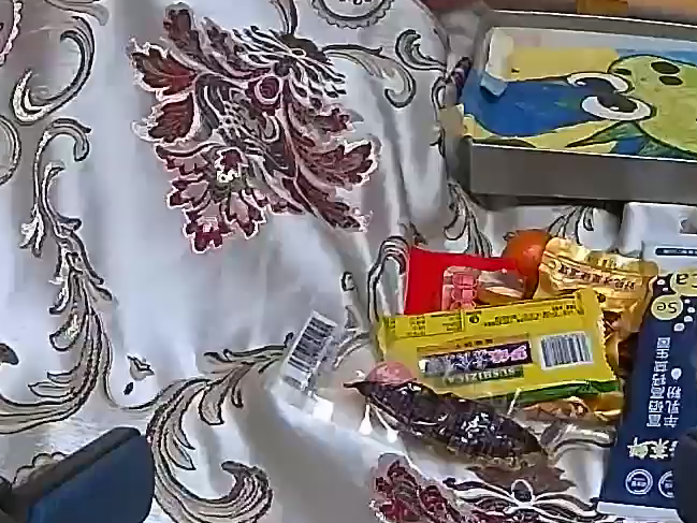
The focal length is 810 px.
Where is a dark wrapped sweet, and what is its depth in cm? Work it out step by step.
Position in the image: (459, 419)
Edge pixels: (353, 382), (542, 460)
Span in pixels = √((542 - 353)² + (460 - 382)²) = 204 px
Physical span ≈ 9.3 cm
Depth = focal length · physical span / span in pixels = 810 · 9.3 / 204 = 36.9 cm
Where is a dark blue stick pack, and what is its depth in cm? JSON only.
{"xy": [668, 373], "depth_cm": 37.0}
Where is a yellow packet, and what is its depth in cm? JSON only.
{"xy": [499, 349], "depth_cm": 38.1}
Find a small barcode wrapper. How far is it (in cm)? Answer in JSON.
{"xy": [310, 349], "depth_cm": 37.4}
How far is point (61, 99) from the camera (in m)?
0.414
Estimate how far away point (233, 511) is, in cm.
29.9
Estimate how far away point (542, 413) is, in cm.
37.5
